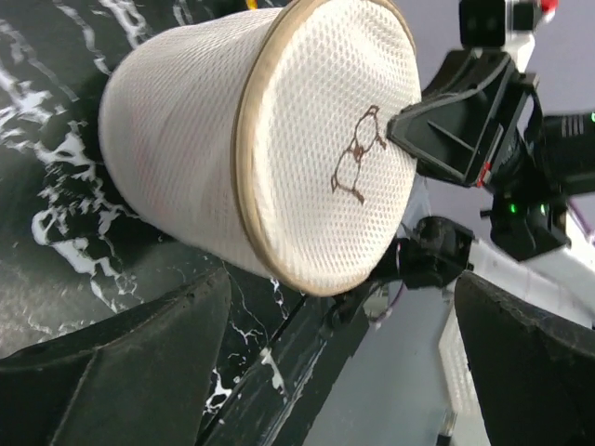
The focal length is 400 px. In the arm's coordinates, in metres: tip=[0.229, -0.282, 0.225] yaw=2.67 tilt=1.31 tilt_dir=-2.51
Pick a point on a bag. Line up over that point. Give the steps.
Bag: pixel (267, 139)
Going straight down, the gripper lands at: (62, 279)
Gap right in the image ≈ -0.008 m, after correcting for the viewing angle (in raw pixels, the point is right of the landing spot)
Gap up in the image ≈ 0.057 m
Image right, in the arm's axes = (cos(yaw), sin(yaw)) = (cos(2.67), sin(2.67)) = (-0.891, 0.454)
Image up, in the arm's axes = (-sin(yaw), cos(yaw)) = (-0.454, -0.891)
Move = gap right × image right + gap up × image up = -0.008 × (-0.891, 0.454) + 0.057 × (-0.454, -0.891) = (-0.019, -0.054) m
New position = tip + move = (0.229, -0.282) + (-0.019, -0.054) = (0.210, -0.336) m
Length of the move = √((-0.019)² + (-0.054)²) = 0.057 m
Lined up before moving (within 0.02 m)? 0.057 ≥ 0.02, so no
